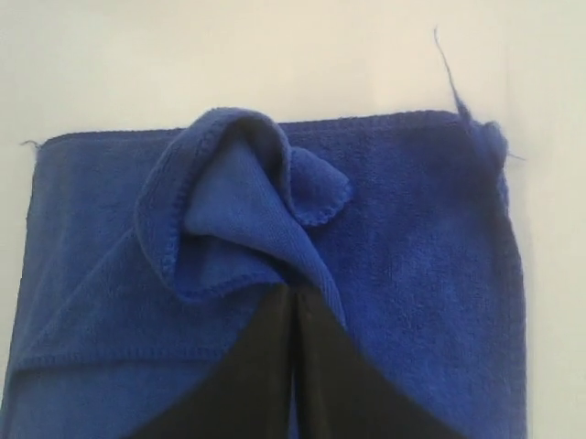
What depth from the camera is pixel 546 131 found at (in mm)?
183

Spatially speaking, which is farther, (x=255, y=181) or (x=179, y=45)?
(x=179, y=45)

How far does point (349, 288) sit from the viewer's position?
0.648ft

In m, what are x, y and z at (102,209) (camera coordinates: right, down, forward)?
(-0.113, 0.006, 0.269)

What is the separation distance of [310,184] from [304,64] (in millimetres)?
70

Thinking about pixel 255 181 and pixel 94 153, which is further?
pixel 94 153

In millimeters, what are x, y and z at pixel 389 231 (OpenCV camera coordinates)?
(43, 14, 198)

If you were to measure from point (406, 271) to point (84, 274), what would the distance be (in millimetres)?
182

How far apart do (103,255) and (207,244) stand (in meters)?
0.09

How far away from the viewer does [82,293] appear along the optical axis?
0.25 m

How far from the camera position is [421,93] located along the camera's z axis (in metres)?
0.21

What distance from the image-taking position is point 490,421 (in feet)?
0.56

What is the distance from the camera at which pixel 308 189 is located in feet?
0.67

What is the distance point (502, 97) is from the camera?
192 mm

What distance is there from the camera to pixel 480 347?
0.577 feet

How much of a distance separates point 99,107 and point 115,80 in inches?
0.79

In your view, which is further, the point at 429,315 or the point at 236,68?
the point at 236,68

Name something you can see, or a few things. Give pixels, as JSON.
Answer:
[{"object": "loose thread", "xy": [446, 64]}]
